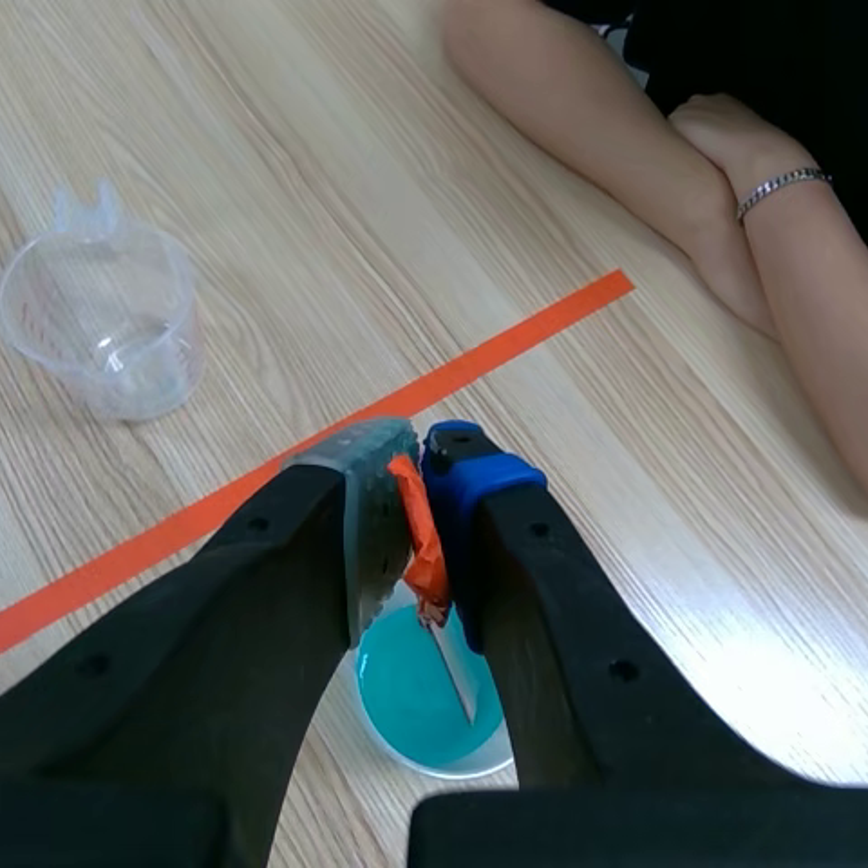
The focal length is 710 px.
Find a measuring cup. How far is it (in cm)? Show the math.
Location: (98, 293)
Edge pixels: (57, 375), (169, 236)
Span in pixels = √((169 − 57)² + (375 − 236)²) = 179 px
Actual span ≈ 9.5 cm
Distance = focal length × actual span / span in pixels = 710 × 9.5 / 179 = 37.7 cm
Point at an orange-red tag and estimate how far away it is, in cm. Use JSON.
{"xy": [427, 579], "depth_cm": 10.5}
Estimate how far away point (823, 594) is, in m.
0.444
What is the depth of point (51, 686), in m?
0.061
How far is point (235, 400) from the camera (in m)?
0.438
